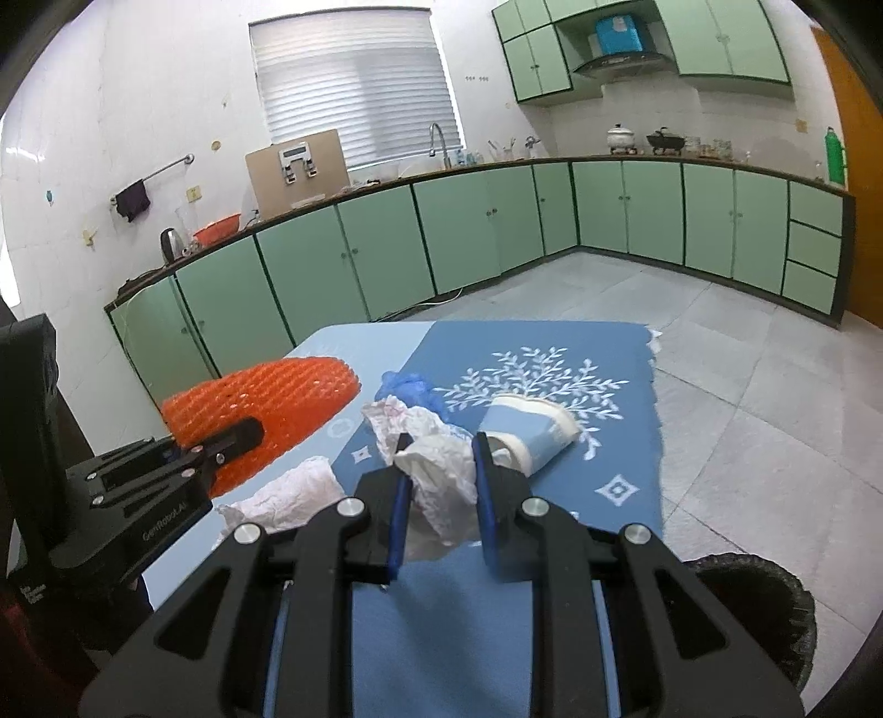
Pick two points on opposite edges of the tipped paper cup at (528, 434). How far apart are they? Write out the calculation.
True size ≈ 7.3 cm
Opposite edges: (484, 416), (564, 449)
Apparent size = √((564 − 484)² + (449 − 416)²) = 87 px
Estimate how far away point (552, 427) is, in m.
0.263
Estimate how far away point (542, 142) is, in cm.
252.0
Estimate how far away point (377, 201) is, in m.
1.609
